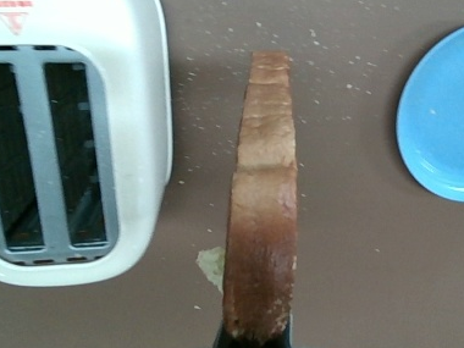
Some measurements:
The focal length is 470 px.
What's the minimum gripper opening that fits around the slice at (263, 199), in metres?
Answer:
0.018 m, roughly.
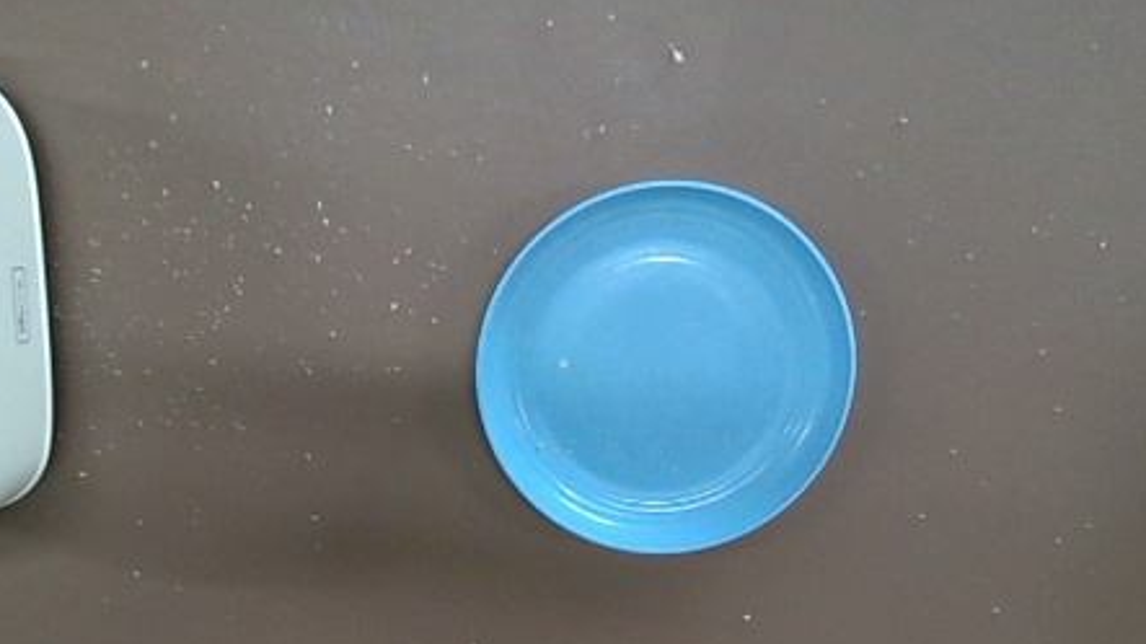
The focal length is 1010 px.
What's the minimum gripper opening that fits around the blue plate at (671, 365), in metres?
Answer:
0.200 m, roughly.
